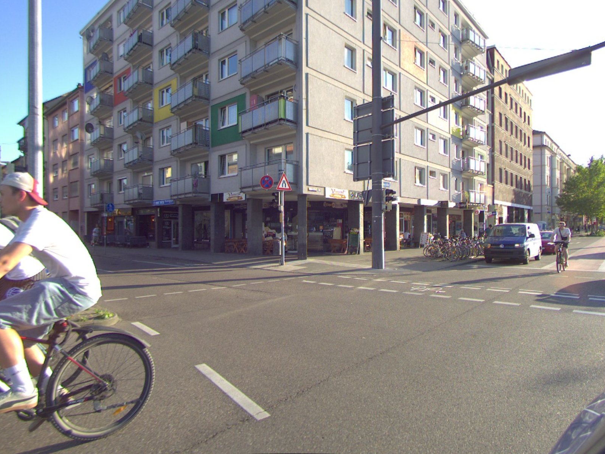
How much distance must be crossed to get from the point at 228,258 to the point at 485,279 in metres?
12.0

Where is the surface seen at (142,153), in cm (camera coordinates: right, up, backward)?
(-1176, 524, -2728)

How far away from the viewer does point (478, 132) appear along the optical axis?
34.2m

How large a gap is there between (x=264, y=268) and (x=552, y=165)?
72.2 meters

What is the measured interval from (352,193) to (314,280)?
398 inches

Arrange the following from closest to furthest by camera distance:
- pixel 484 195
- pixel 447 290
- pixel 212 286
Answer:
pixel 447 290 → pixel 212 286 → pixel 484 195

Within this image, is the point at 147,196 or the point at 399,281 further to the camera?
the point at 147,196

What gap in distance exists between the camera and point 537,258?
20066 mm

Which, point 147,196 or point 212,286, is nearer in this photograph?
point 212,286

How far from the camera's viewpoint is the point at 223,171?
22231 millimetres

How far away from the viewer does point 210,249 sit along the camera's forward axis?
23113mm

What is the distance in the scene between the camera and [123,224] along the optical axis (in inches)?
1252

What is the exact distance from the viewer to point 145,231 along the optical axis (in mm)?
30627

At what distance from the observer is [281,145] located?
777 inches

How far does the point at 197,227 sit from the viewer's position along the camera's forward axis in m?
28.9

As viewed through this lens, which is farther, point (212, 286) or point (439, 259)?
point (439, 259)

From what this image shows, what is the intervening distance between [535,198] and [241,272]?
69.1m

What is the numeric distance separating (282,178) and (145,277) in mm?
6863

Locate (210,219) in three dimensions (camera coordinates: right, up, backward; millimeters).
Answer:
(-5685, 456, -23104)

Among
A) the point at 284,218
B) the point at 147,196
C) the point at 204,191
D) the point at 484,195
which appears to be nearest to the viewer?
the point at 204,191

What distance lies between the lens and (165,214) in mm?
28540

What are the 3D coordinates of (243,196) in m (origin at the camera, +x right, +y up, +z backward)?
(-3.28, 1.62, -20.77)

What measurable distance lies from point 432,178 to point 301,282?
20710 millimetres
